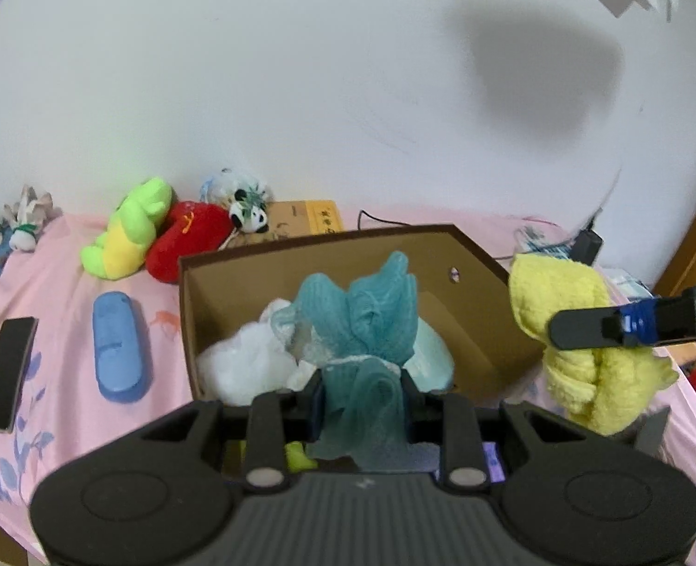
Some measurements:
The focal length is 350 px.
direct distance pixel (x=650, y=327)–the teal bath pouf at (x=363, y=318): 123 mm
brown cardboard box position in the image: (x=473, y=318)
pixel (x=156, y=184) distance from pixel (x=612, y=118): 948 mm
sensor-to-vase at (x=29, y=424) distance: not in frame
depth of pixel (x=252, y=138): 500 mm
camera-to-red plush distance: 412 mm
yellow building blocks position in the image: can't see any yellow building blocks
